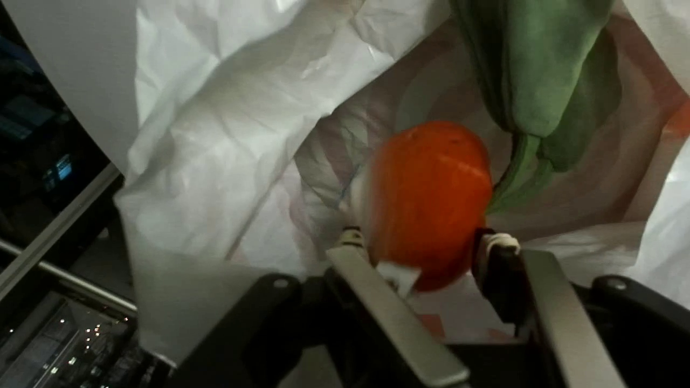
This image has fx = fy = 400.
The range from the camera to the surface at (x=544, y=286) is 114 mm.
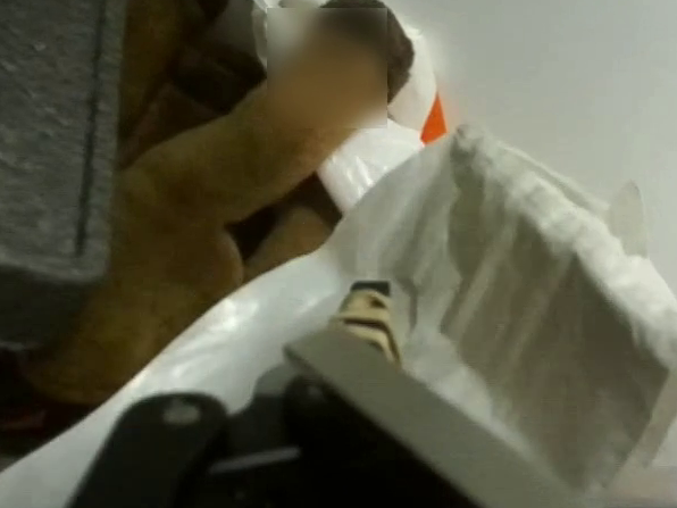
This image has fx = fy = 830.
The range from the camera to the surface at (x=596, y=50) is 235 mm.
